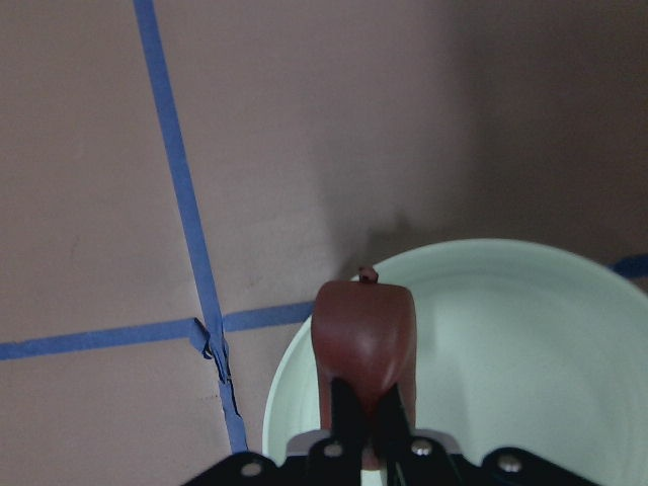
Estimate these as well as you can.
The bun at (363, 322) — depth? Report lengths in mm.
It's about 158 mm away.
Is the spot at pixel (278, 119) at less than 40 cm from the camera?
Yes
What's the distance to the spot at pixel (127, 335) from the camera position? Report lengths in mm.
The camera is 265 mm from the spot at pixel (127, 335).
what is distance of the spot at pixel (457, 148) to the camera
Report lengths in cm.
Its depth is about 23.7 cm.
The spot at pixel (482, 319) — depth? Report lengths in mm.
Roughly 236 mm from the viewpoint.
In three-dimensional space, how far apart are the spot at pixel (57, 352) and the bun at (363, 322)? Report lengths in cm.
Estimated: 20.6 cm.
